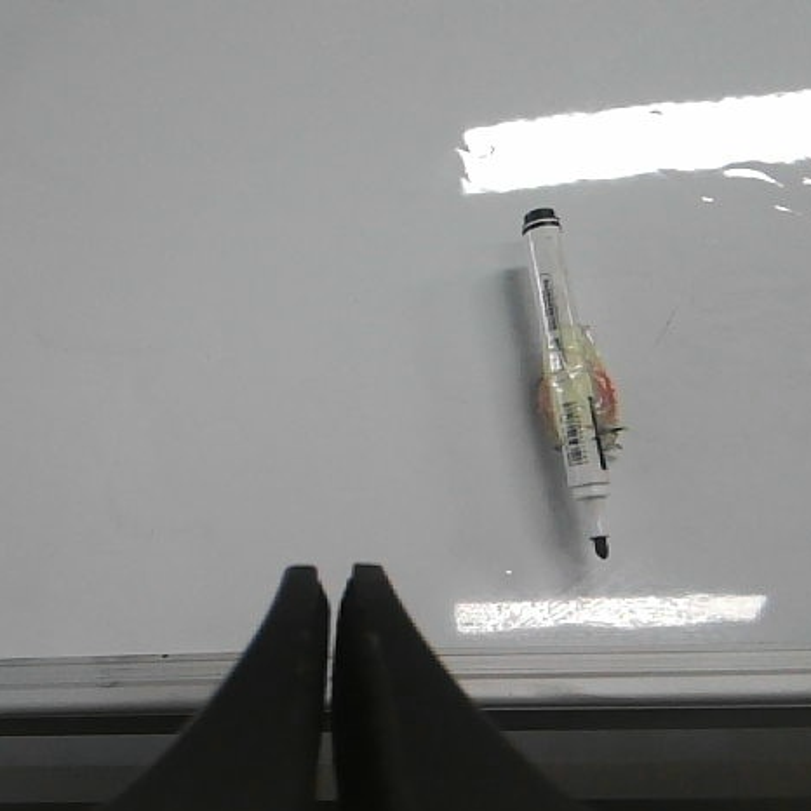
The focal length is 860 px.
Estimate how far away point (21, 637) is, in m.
0.326
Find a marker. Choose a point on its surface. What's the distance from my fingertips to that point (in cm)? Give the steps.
Where the fingertips would meet: at (330, 626), depth ~ 11.6 cm
Marker: at (578, 401), depth ~ 31.9 cm
Ahead = object depth - fingertip depth = 31.9 - 11.6 = 20.3 cm
Right of the fingertips ~ 9.1 cm
Down from the fingertips ~ -2.6 cm
Distance = sqrt(ahead**2 + right**2 + down**2) = sqrt(20.3**2 + 9.1**2 + (-2.6)**2) = 22.4 cm
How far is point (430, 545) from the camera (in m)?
0.328
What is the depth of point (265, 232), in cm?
38.0
